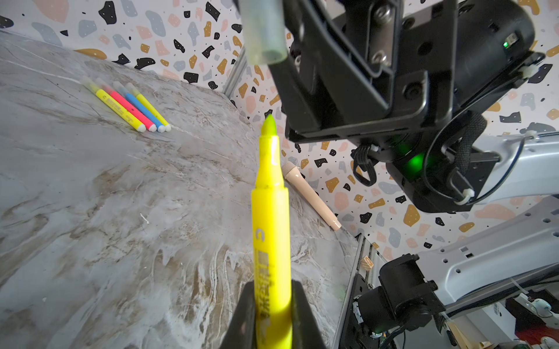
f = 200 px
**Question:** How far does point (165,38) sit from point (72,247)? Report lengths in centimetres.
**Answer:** 55.7

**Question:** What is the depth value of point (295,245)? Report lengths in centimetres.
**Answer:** 41.7

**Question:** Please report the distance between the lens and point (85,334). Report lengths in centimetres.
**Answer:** 16.9

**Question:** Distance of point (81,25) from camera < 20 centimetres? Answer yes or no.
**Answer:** no

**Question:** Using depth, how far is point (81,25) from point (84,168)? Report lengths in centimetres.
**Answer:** 36.7

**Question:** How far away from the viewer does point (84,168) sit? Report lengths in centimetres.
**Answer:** 26.1

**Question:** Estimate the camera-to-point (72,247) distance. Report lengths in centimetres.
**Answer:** 20.1

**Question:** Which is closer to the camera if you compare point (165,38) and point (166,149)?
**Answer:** point (166,149)

